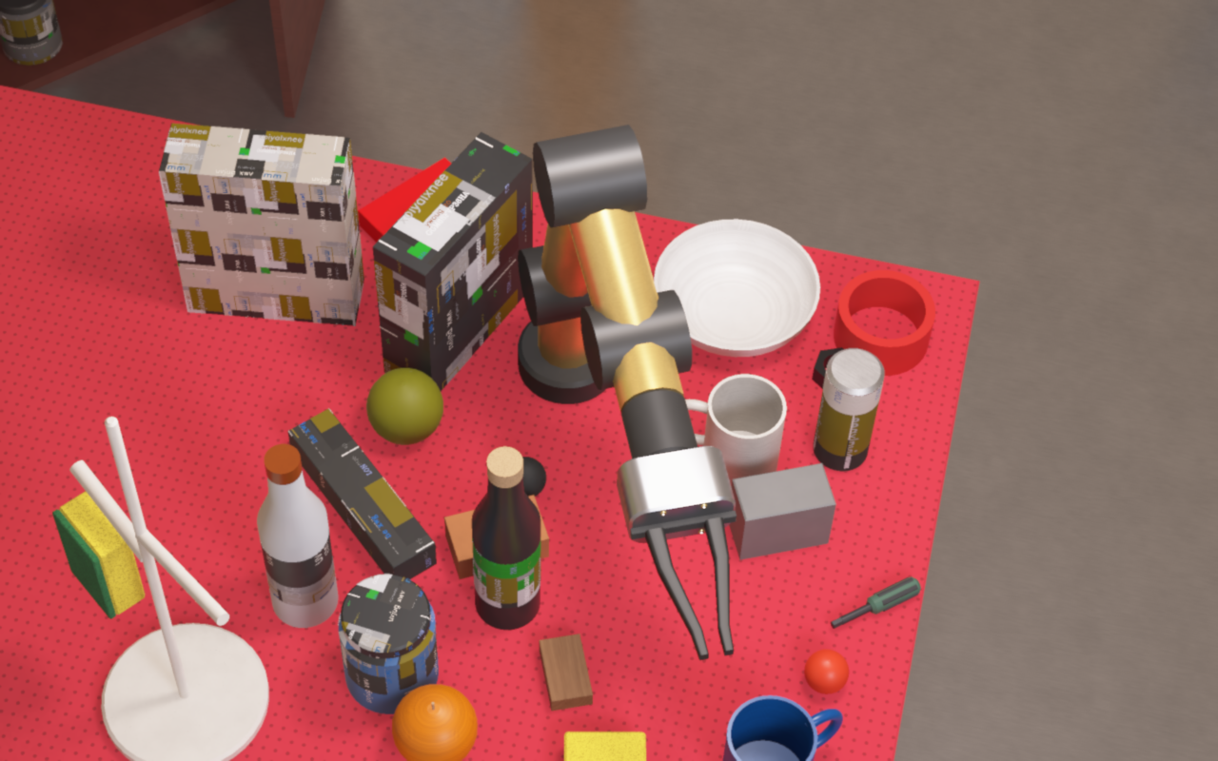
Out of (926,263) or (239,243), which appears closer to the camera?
(239,243)

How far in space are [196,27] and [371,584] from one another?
1.60 metres

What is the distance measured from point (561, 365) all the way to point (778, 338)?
0.729 feet

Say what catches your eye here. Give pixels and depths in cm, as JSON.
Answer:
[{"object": "block", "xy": [782, 511], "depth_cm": 203.4}, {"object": "ball", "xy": [404, 406], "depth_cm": 209.5}]

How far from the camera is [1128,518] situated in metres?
2.85

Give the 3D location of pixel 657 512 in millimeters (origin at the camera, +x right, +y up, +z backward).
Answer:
(39, -107, -1830)

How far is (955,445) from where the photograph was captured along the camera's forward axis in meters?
2.91

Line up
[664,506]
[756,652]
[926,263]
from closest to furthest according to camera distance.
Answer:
[664,506] < [756,652] < [926,263]

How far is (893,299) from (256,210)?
636 mm

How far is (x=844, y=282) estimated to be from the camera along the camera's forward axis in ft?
7.48

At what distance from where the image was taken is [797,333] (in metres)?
2.19

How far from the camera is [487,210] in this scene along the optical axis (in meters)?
2.07

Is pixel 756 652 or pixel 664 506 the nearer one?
pixel 664 506

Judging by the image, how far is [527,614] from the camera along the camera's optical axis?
6.643 ft

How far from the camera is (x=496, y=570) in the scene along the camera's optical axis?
1.95 metres

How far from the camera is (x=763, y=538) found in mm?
2062

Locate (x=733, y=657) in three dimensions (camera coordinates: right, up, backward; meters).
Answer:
(0.112, -0.250, -2.026)

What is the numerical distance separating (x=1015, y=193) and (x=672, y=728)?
1409 mm
